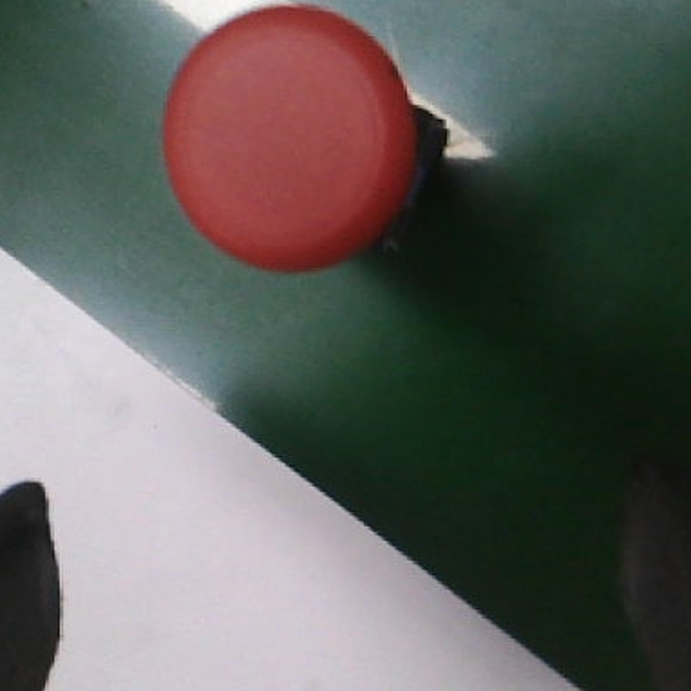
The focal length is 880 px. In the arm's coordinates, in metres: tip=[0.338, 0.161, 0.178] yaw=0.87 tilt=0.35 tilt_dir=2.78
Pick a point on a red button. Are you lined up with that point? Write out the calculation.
Red button: at (288, 105)
Going straight down, the gripper lands at: (387, 426)
Gap right in the picture ≈ -0.001 m
Gap up in the picture ≈ 0.053 m
Picture right, in the arm's axes = (cos(yaw), sin(yaw)) = (cos(0.87), sin(0.87)) = (0.645, 0.764)
Picture up, in the arm's axes = (-sin(yaw), cos(yaw)) = (-0.764, 0.645)
Move = gap right × picture right + gap up × picture up = -0.001 × (0.645, 0.764) + 0.053 × (-0.764, 0.645) = (-0.041, 0.033) m
New position = tip + move = (0.338, 0.161) + (-0.041, 0.033) = (0.297, 0.194) m
Distance to move = √((-0.041)² + 0.033²) = 0.053 m
Lined up (within 0.02 m)? 0.053 ≥ 0.02, so no
